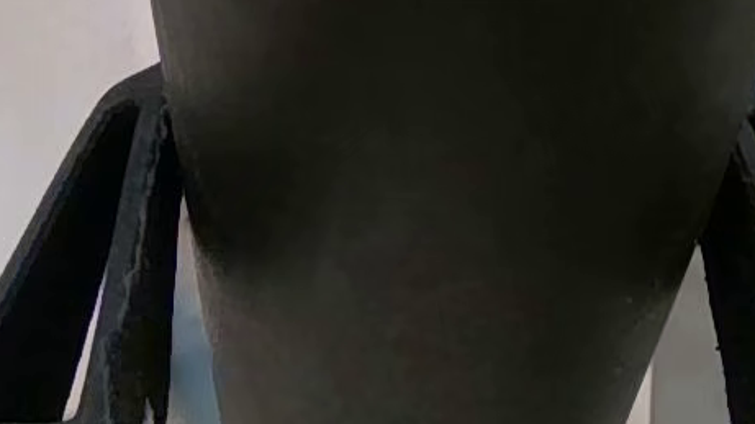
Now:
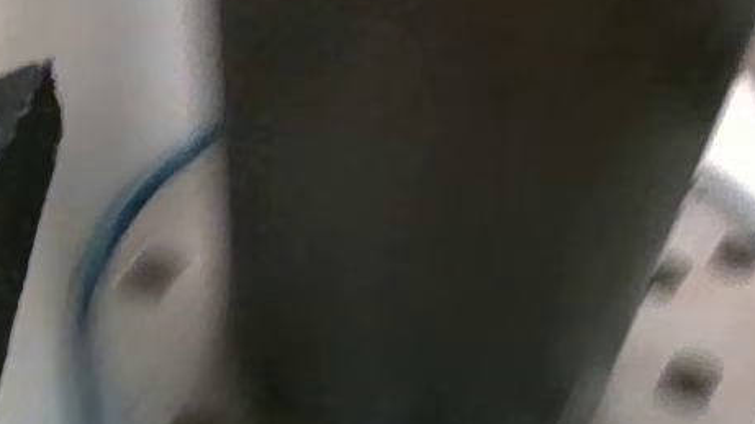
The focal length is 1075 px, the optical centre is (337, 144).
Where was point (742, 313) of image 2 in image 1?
hidden
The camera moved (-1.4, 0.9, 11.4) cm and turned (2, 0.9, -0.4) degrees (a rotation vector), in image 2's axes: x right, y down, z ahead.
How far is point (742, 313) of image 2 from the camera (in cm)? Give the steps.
In image 1: hidden, so can't triangulate
Estimated depth ~ 20.0 cm
